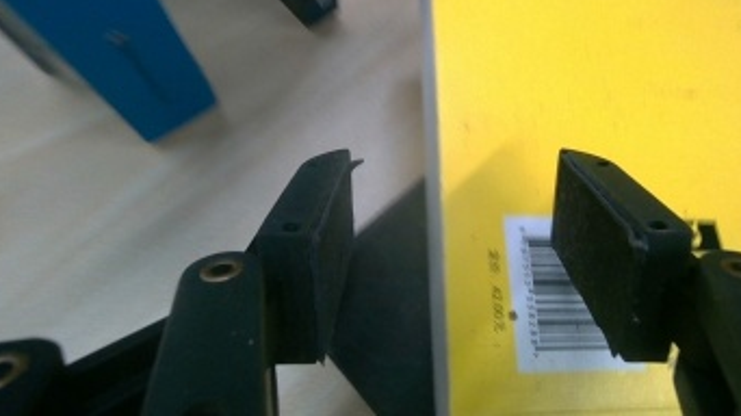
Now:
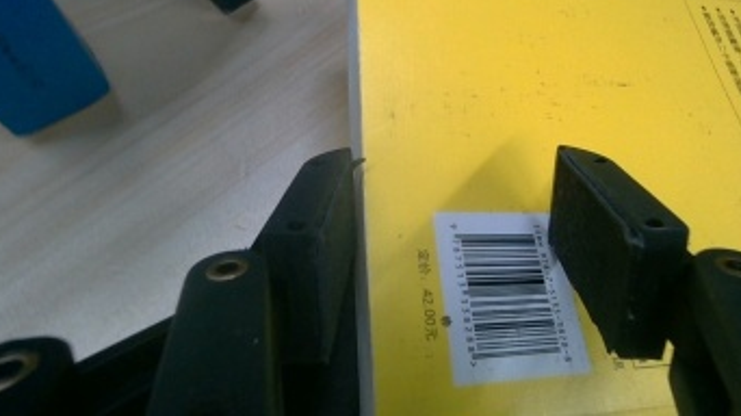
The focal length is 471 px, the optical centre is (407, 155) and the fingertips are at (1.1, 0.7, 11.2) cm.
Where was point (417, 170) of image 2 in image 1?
[487, 181]
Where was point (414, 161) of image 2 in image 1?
[485, 173]
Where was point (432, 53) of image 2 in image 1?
[500, 72]
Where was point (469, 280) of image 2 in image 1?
[534, 279]
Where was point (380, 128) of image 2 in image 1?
[455, 139]
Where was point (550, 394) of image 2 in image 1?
[605, 385]
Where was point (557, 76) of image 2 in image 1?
[624, 86]
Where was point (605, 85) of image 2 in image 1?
[672, 94]
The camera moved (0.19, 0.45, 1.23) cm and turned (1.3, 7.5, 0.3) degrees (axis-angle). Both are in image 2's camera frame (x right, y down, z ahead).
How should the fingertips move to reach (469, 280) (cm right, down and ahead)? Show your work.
Match in image 1: (534, 279)
Lens distortion: small
Corrected for the turn = (534, 279) rotated by (-1.3, -7.5, -0.3) degrees = (471, 287)
Disparity in y = 287 - 280 = 7 px, too small to triangulate
Depth by eye ≈ 8.6 cm
Right of the camera = (x - centre x) * depth / focal length = (469 - 407) * 8.6 / 471 = 1.1 cm
Down from the camera = (y - centre y) * depth / focal length = (280 - 155) * 8.6 / 471 = 2.3 cm
Offset = (right, down, depth) - fingertips = (1.1, 2.3, 8.6) - (1.1, 0.7, 11.2) = (0.0, 1.6, -2.6) cm
Between the fingers? maybe
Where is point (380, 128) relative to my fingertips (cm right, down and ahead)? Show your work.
Match in image 1: (455, 139)
Lens distortion: small
Corrected for the turn = (455, 139) rotated by (-1.3, -7.5, -0.3) degrees = (393, 150)
Disparity in y = 150 - 128 = 22 px
Pixels from centre = 150 - 155 = -5 px
Depth = (focal length * move down - pixels from centre * move ahead) / disparity = (471 * 0.45 - (-5) * 1.23) / 22 = (211.95 - (-6.15)) / 22 = 218.1 / 22 = 9.9 cm
Right of the camera = (x - centre x) * depth / focal length = (380 - 407) * 9.9 / 471 = -0.6 cm
Down from the camera = (y - centre y) * depth / focal length = (128 - 155) * 9.9 / 471 = -0.6 cm
Offset = (right, down, depth) - fingertips = (-0.6, -0.6, 9.9) - (1.1, 0.7, 11.2) = (-1.7, -1.3, -1.3) cm
Between the fingers? maybe
